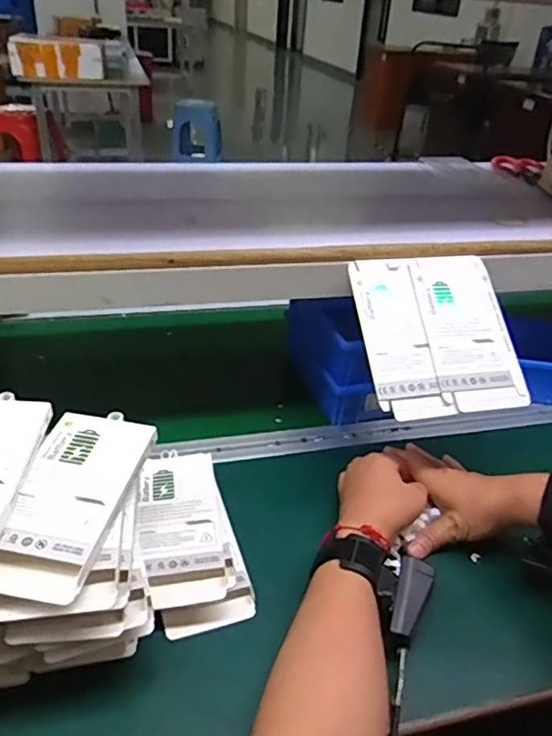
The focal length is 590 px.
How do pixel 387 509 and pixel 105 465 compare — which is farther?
pixel 387 509

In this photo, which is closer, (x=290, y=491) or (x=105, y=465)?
(x=105, y=465)

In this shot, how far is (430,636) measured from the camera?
520mm

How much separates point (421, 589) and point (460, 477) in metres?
0.133

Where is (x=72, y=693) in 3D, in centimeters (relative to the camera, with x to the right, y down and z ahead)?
(-15.2, 24.2, 43.7)

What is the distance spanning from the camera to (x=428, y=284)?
1.929 feet

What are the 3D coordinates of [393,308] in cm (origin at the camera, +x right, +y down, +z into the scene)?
(11.4, -5.9, 57.4)

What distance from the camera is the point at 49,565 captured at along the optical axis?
36.9 cm

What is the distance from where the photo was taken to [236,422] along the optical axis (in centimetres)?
69.9

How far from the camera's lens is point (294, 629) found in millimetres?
425

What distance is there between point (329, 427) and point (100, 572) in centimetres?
36.9

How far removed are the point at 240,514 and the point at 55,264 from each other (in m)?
0.282

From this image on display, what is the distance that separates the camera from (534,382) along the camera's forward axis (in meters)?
0.779

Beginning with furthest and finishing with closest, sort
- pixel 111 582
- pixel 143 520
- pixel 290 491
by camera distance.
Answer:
pixel 290 491 → pixel 143 520 → pixel 111 582

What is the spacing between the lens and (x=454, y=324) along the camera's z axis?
0.579m

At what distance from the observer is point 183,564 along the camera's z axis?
0.480m

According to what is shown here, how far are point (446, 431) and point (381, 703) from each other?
0.383m

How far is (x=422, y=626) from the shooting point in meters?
0.523

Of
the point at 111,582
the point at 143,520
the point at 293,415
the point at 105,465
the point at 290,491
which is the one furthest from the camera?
the point at 293,415

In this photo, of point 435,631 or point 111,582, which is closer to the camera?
point 111,582

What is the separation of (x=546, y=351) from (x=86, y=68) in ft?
8.111

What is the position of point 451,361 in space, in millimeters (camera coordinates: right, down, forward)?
(167, -7, 561)

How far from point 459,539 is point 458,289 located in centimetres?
24.5
